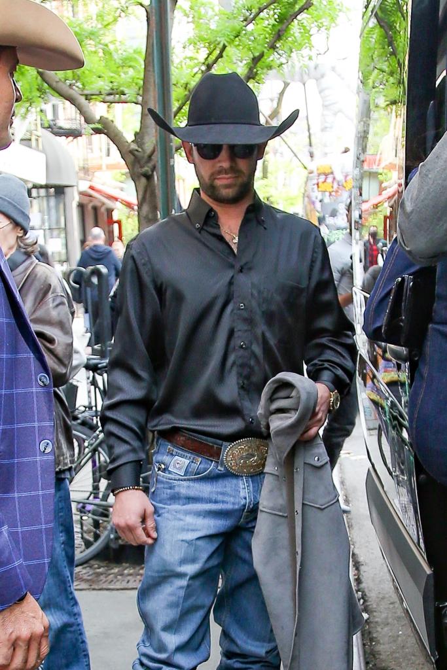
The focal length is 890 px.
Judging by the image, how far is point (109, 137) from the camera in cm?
566

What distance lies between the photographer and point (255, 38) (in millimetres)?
5184

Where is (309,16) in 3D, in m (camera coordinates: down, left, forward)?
(-1.96, -0.53, 5.45)

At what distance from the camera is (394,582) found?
323 cm

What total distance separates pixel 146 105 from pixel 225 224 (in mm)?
2480

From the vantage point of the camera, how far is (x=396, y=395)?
115 inches

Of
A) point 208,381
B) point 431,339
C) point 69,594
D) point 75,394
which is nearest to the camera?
point 431,339

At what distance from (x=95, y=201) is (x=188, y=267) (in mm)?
37716

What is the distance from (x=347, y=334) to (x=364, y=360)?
808mm

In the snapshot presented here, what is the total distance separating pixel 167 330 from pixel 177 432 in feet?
1.05

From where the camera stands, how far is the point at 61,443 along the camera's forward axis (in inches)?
128

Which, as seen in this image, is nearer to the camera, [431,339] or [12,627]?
[12,627]

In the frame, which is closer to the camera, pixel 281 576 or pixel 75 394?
pixel 281 576

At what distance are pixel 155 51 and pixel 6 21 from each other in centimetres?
235

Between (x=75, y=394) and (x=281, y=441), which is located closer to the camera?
(x=281, y=441)

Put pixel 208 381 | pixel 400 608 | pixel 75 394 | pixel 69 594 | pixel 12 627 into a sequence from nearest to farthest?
1. pixel 12 627
2. pixel 208 381
3. pixel 69 594
4. pixel 400 608
5. pixel 75 394

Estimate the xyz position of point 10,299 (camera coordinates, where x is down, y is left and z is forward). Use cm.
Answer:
(-8, 47, 196)

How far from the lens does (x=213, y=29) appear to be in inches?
207

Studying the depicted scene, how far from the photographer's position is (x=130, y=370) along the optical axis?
2.82 m

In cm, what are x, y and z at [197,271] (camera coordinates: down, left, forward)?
(-20, 8, 277)

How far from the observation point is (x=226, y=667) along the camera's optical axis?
2795 millimetres

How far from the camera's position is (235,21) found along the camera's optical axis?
5176mm

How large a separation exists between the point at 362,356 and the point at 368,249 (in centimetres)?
50
